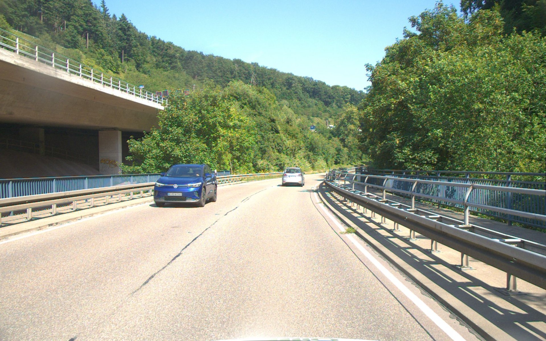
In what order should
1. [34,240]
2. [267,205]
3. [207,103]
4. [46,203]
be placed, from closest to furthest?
[34,240] → [46,203] → [267,205] → [207,103]

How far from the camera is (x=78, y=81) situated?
3663 centimetres

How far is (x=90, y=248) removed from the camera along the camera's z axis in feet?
27.8

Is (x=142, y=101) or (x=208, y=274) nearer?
(x=208, y=274)

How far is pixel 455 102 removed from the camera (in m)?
15.4

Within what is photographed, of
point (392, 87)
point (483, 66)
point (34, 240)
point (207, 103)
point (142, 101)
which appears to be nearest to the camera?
point (34, 240)

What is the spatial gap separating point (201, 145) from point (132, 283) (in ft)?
123

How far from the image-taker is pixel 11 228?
33.8 feet

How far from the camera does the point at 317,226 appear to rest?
11.9 m

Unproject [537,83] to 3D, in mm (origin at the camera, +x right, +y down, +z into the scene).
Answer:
(9026, -2787, 15934)

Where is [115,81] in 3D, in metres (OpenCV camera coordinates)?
(-16.18, -8.21, 45.98)

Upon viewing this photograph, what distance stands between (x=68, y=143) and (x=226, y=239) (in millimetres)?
68001

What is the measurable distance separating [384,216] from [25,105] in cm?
3532

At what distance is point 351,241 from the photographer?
31.2ft

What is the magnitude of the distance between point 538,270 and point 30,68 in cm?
3198

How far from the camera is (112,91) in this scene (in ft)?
146

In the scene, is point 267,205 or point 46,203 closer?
point 46,203

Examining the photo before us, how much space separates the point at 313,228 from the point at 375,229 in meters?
1.58

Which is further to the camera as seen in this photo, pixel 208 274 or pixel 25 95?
pixel 25 95

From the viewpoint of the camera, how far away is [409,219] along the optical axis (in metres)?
8.62

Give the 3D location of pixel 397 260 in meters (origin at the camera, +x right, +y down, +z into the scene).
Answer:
(1.94, 1.43, 7.45)

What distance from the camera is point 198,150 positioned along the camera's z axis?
3994cm

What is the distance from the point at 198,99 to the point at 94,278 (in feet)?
126
